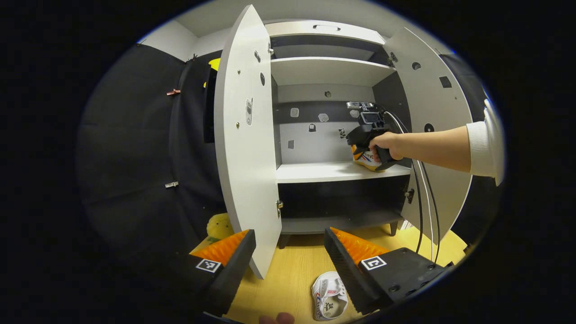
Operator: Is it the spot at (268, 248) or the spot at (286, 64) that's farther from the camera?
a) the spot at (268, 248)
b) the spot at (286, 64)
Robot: b)
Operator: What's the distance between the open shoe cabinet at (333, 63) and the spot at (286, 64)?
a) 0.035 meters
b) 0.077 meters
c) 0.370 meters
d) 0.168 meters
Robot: d)
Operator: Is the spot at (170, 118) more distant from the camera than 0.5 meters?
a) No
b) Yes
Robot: b)
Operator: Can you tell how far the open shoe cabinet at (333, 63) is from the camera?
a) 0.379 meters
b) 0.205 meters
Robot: a)
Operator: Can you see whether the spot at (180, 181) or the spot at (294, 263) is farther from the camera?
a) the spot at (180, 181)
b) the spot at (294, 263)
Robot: a)
